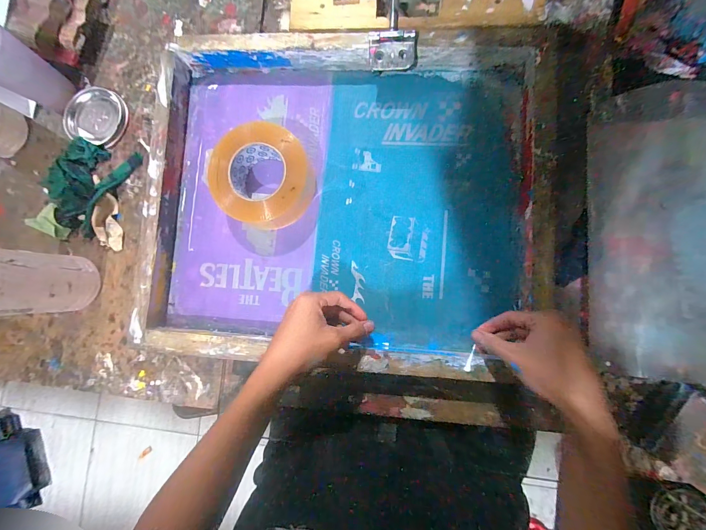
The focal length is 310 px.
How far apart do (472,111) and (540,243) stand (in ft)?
0.68

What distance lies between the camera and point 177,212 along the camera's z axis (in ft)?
1.55

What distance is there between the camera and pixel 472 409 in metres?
0.42

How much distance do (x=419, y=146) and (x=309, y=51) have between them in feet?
0.67

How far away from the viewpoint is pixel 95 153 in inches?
18.87

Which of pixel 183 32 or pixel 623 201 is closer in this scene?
pixel 623 201

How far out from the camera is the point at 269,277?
1.484ft

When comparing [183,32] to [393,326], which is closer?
[393,326]

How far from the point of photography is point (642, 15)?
1.253 feet

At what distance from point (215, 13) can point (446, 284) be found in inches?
21.61

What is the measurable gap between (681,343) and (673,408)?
78mm

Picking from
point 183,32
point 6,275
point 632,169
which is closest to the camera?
point 6,275

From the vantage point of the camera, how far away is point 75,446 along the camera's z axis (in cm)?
108.5

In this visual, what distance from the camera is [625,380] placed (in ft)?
1.28

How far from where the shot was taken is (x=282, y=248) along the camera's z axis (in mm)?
455

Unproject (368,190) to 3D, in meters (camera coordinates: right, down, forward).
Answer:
(0.023, -0.107, 0.448)

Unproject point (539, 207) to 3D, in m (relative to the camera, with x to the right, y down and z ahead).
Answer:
(0.232, -0.071, 0.385)

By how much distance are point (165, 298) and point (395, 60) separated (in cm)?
46.5

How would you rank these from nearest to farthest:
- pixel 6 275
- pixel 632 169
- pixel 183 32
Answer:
pixel 6 275
pixel 632 169
pixel 183 32

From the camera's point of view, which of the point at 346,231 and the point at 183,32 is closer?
the point at 346,231

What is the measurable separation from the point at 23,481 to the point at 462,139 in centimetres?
178.0

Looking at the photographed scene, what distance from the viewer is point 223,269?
45.9 centimetres

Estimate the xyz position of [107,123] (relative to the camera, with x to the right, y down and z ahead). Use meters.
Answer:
(-0.389, -0.223, 0.490)
